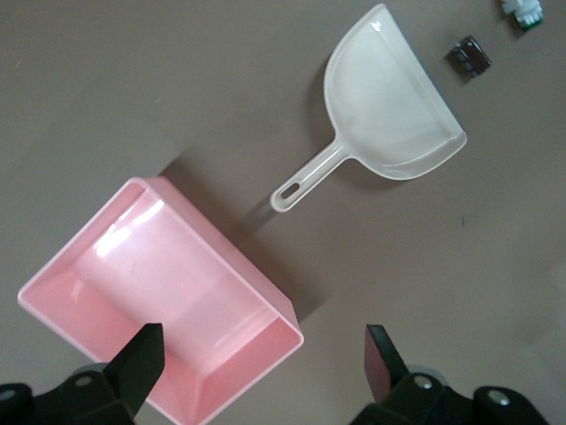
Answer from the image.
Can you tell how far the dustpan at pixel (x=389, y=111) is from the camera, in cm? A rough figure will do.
51
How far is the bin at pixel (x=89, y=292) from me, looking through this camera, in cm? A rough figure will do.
54
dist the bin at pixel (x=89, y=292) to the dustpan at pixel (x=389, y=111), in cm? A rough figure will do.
54
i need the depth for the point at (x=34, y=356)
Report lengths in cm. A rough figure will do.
58
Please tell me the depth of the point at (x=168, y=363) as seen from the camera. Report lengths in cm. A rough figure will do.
57
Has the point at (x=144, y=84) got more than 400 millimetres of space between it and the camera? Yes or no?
Yes
